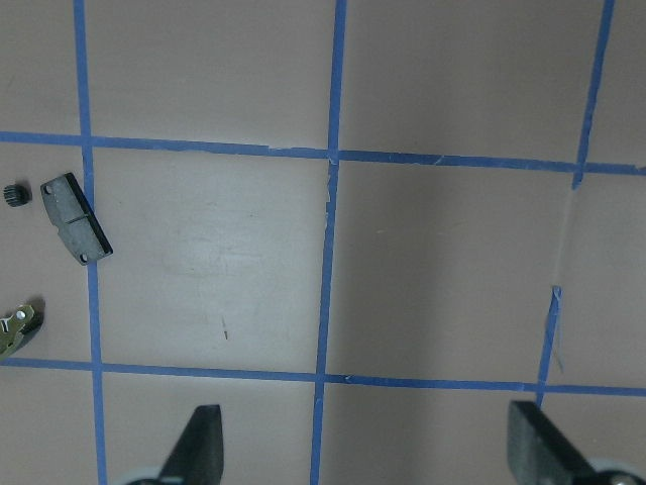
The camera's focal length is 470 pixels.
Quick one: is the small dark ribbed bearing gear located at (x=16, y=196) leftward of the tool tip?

yes

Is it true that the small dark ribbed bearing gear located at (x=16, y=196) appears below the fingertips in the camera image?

no

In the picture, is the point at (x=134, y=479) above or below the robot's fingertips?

below

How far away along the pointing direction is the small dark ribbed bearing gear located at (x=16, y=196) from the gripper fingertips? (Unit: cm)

30.2cm

